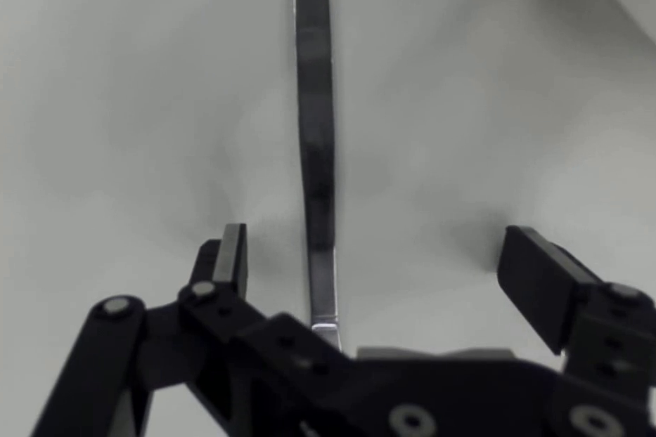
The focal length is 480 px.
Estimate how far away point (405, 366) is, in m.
0.084
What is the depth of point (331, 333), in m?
0.166
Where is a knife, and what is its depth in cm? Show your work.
Location: (316, 106)
Endpoints: (300, 160), (335, 158)
Span in pixels = √((335 - 300)² + (160 - 158)²) = 35 px
Actual span ≈ 1.1 cm
Depth = focal length × actual span / span in pixels = 480 × 1.1 / 35 = 15.1 cm
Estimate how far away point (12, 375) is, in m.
0.175
